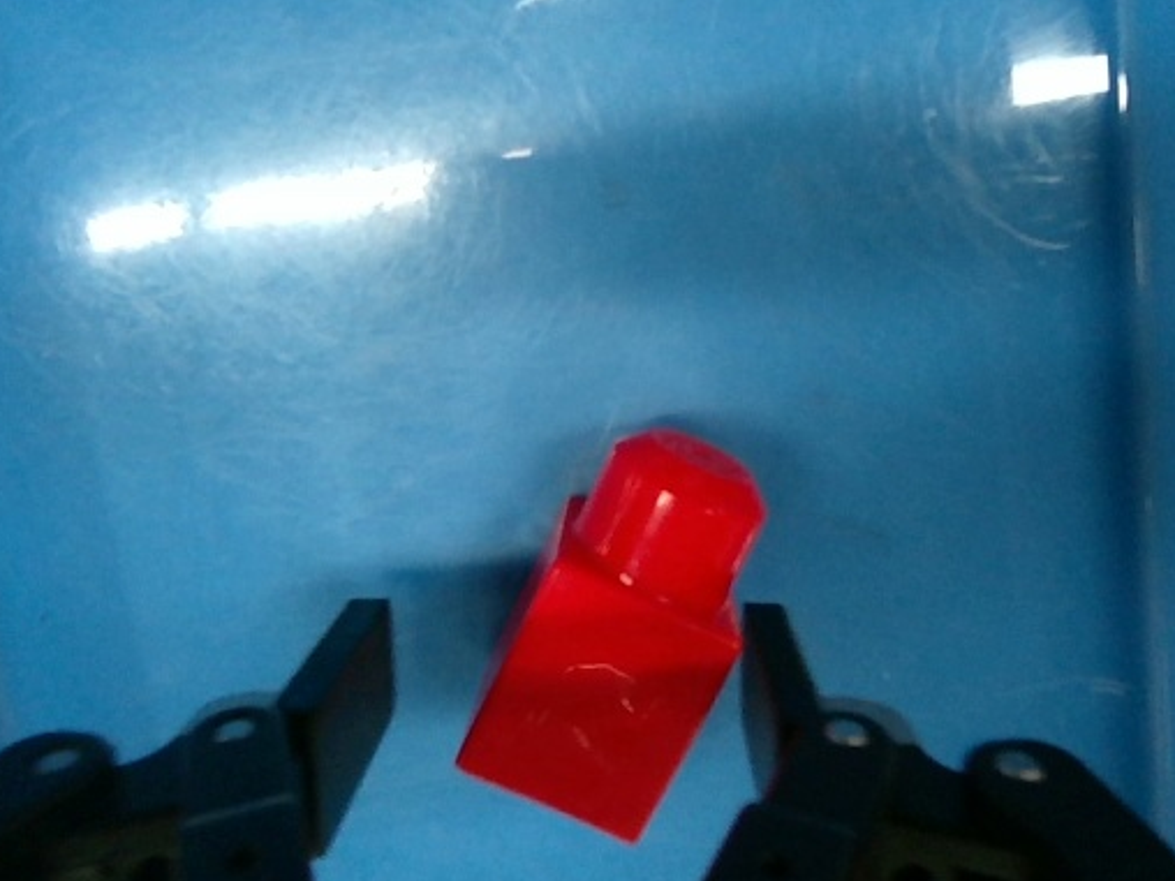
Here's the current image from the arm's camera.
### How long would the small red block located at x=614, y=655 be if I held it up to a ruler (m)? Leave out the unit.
0.061

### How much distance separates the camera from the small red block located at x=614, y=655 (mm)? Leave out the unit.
134

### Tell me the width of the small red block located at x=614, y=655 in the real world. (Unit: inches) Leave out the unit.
1.3

